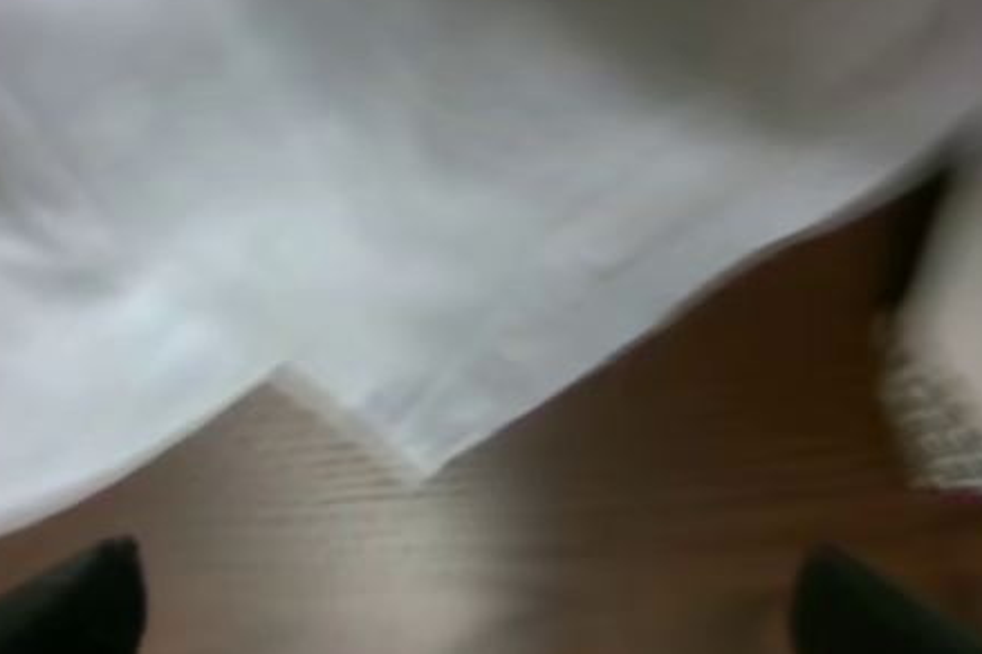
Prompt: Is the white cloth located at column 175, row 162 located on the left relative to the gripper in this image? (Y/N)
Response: Y.

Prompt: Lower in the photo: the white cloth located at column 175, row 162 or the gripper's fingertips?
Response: The gripper's fingertips.

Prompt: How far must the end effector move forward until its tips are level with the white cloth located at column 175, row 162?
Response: Approximately 129mm.

